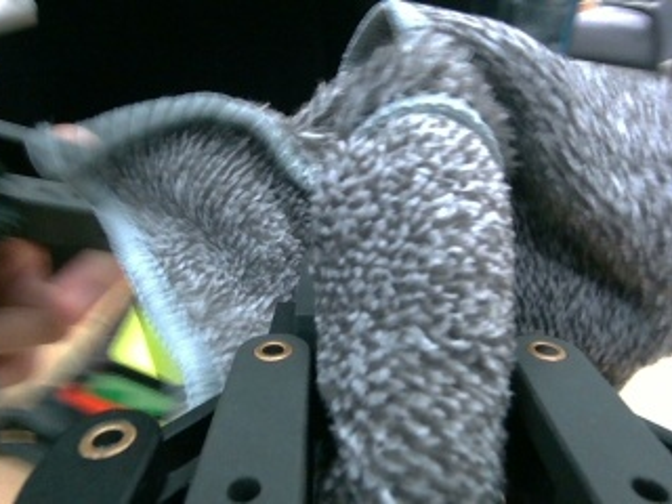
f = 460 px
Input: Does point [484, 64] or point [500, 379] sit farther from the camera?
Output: point [484, 64]
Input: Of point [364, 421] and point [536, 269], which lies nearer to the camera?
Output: point [364, 421]
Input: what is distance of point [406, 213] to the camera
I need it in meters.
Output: 0.070
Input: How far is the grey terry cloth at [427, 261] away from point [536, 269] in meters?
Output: 0.043
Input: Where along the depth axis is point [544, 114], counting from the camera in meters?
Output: 0.086
